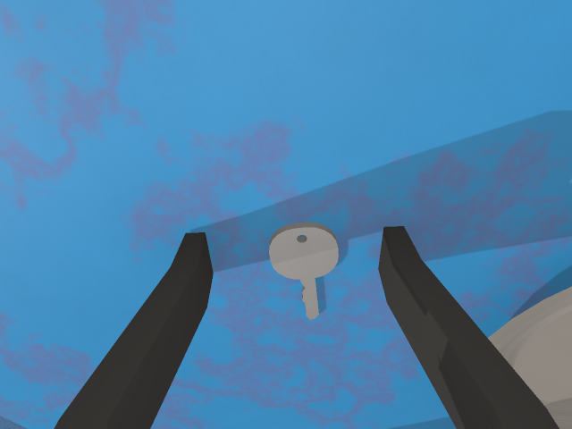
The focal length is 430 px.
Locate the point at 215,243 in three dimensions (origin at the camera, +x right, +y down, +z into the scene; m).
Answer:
(-0.028, 0.012, 0.172)

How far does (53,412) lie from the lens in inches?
9.74

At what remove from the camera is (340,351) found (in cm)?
21.4

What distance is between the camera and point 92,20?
0.400 ft

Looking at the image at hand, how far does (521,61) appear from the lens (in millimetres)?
129

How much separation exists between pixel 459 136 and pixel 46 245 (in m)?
0.162

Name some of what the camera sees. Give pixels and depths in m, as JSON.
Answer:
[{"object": "key", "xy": [304, 257], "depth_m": 0.172}]

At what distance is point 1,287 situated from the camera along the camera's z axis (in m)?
0.186

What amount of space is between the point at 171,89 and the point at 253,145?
0.032m

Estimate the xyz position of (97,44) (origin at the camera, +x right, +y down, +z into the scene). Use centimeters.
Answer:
(-5.6, -5.0, 12.6)

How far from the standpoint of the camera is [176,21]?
0.122 m

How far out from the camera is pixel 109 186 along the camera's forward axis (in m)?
0.155

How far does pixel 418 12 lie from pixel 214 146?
7.5 centimetres

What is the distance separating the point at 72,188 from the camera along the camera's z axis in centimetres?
15.6
